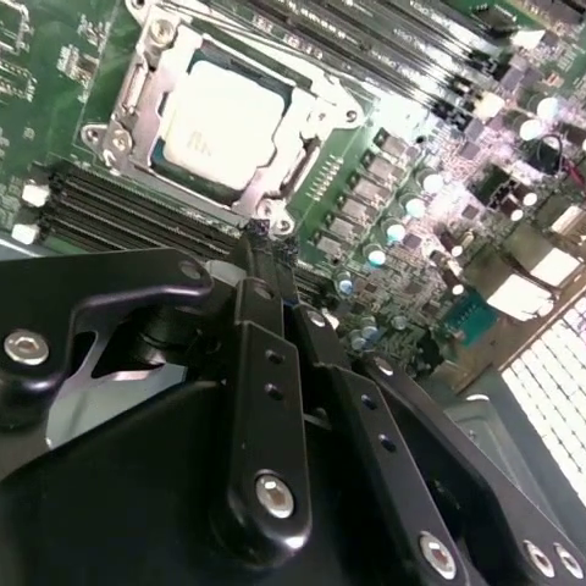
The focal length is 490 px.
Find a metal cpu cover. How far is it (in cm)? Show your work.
Location: (242, 137)
Edge pixels: (123, 83), (310, 166)
Size in pixels = sqrt((310 - 123)^2 + (166 - 83)^2) = 205 px
True size: about 8.3 cm
Distance from the camera = focal length * true size / size in pixels = 490 * 8.3 / 205 = 19.8 cm
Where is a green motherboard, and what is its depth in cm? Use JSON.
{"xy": [418, 170], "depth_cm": 21.0}
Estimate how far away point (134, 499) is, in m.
0.06
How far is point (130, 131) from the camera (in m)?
0.20
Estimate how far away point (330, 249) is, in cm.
22.6
